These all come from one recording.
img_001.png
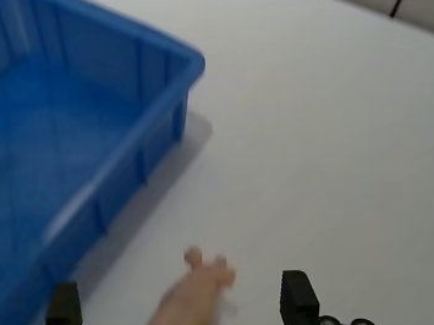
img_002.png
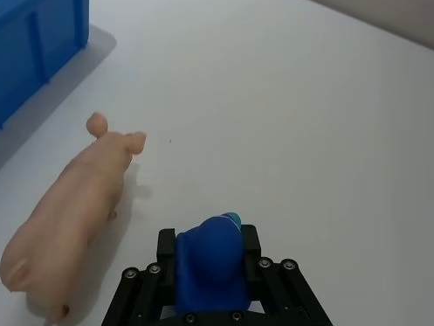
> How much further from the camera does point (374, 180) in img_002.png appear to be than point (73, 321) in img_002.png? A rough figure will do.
Approximately 11 cm.
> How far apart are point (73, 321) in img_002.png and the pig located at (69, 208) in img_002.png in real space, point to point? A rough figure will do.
Approximately 6 cm.
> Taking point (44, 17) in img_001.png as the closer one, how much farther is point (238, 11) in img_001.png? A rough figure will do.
Approximately 11 cm.
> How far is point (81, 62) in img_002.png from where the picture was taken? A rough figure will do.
Approximately 25 cm.
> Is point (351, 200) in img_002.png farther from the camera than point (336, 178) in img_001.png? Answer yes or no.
No.
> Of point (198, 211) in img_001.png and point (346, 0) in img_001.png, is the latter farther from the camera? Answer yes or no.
Yes.
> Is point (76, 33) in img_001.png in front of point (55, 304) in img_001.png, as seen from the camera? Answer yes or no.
No.
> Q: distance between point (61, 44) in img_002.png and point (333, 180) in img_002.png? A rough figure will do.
Approximately 21 cm.
